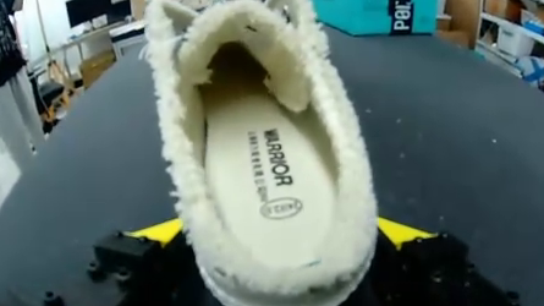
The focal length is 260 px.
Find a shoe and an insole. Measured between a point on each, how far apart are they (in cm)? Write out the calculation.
Shoe: at (314, 208), depth: about 9.6 cm
Insole: at (254, 173), depth: about 11.4 cm
Offset across the image: about 2.7 cm
Depth offset = 11.4 - 9.6 = 1.8 cm
Straight-line distance = sqrt(offset across the image^2 + depth offset^2) = sqrt(2.7^2 + 1.8^2) = 3.2 cm
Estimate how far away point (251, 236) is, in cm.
8.4
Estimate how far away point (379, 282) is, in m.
0.078
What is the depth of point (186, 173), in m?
0.080
